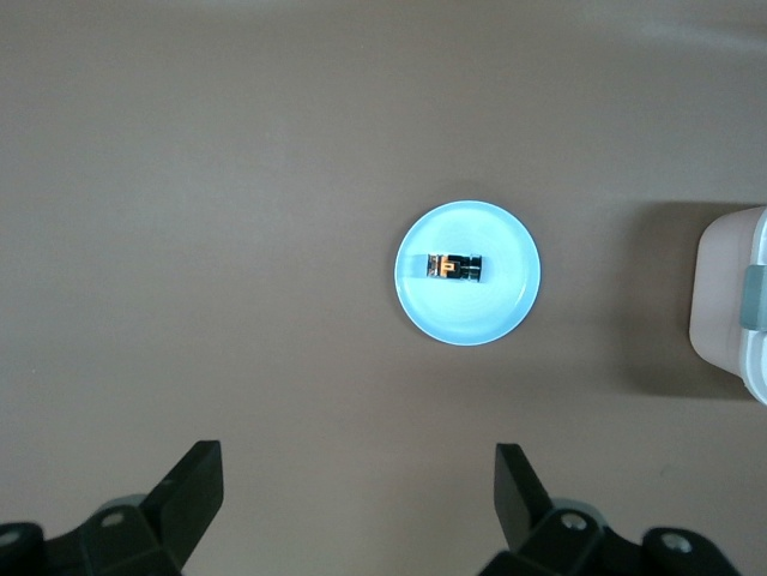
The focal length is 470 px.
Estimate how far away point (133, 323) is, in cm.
62.8
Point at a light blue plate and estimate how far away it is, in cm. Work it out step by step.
Position in the image: (461, 312)
Edge pixels: (394, 273), (539, 273)
Span in pixels = 539 − 394 = 145 px
Actual span ≈ 18.5 cm
Depth = focal length × actual span ÷ span in pixels = 470 × 18.5 ÷ 145 = 60.0 cm
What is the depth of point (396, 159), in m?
0.601
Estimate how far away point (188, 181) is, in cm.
60.9
